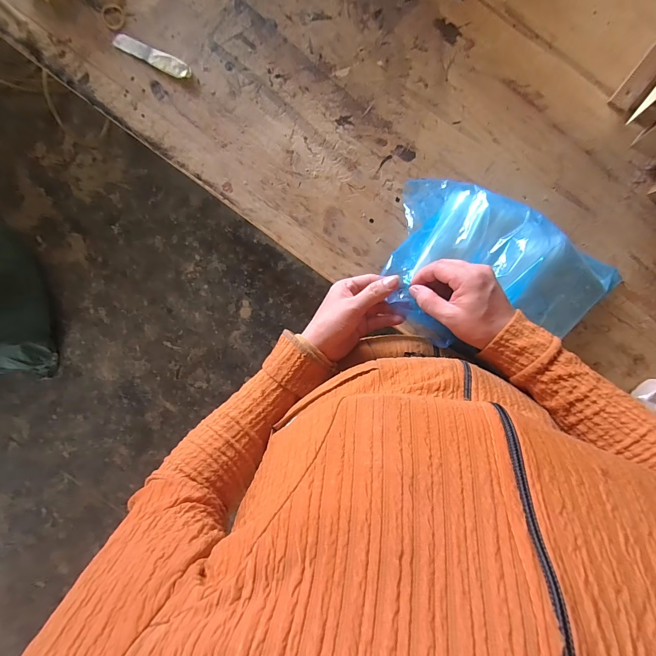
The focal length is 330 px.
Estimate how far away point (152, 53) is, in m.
0.423
